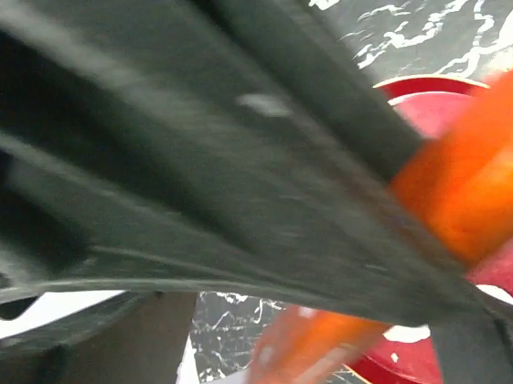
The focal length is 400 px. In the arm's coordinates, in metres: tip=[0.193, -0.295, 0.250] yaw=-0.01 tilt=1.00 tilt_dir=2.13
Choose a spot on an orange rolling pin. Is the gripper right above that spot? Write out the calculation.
Orange rolling pin: pixel (501, 155)
Spot straight below the gripper: (494, 224)
Error right in the image ≈ 0.080 m
Error up in the image ≈ 0.036 m
Image right, in the arm's axes = (cos(yaw), sin(yaw)) = (cos(-0.01), sin(-0.01)) = (1.000, -0.010)
Image up, in the arm's axes = (-sin(yaw), cos(yaw)) = (0.010, 1.000)
Move = error right · image right + error up · image up = 0.080 · (1.000, -0.010) + 0.036 · (0.010, 1.000) = (0.080, 0.035) m
New position = tip + move = (0.193, -0.295) + (0.080, 0.035) = (0.273, -0.260) m
Distance to move = √(0.080² + 0.035²) = 0.087 m
Lined up (within 0.02 m)? 0.087 ≥ 0.02, so no
